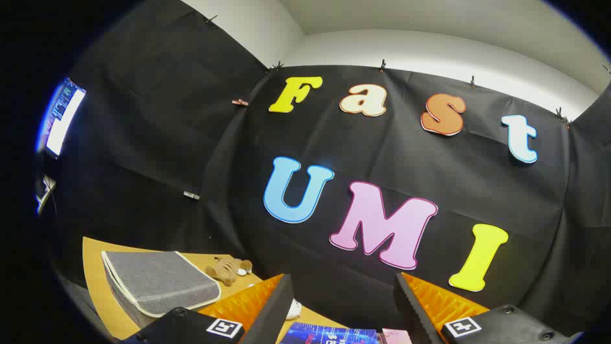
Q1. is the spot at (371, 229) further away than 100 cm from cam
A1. No

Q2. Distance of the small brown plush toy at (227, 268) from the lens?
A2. About 76.6 cm

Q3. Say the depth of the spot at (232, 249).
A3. About 110.0 cm

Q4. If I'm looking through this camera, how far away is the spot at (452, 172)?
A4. About 69.5 cm

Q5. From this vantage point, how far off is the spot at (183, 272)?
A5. About 43.5 cm

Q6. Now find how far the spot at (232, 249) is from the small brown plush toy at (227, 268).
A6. About 35.0 cm

